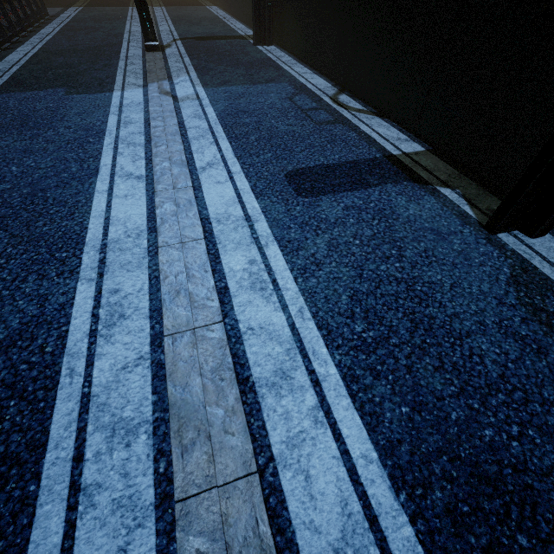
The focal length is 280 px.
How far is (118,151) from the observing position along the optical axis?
4.96 meters

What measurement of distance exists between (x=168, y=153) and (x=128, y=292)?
3096 millimetres

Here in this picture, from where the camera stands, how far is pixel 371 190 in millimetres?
4270

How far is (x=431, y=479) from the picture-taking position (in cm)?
190

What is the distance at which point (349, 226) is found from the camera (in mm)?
3689

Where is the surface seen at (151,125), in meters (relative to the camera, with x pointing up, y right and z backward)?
(3.12, -2.59, -5.69)

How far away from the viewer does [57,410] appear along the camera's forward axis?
2137 millimetres

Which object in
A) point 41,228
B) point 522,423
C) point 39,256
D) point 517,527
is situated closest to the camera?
point 517,527

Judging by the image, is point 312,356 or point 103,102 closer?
point 312,356

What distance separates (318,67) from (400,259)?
817cm

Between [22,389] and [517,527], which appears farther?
[22,389]

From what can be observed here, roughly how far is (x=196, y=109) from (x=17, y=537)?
7.20 meters

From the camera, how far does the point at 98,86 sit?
7.31 meters

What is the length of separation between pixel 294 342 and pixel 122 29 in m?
17.5

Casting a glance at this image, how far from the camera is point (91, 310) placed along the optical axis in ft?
9.00

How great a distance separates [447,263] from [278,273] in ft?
6.57

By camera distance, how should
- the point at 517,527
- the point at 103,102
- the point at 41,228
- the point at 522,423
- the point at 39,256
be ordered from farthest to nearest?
the point at 103,102 > the point at 41,228 > the point at 39,256 > the point at 522,423 > the point at 517,527

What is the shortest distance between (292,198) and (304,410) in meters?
2.92

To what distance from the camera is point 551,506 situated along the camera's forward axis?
1.82 metres

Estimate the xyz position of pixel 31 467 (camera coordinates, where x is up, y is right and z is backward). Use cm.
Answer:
(-131, -168, -190)

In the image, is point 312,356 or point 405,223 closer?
point 312,356

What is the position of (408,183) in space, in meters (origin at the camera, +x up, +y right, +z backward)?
(1.51, 2.10, -4.44)

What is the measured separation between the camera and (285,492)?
6.10 feet
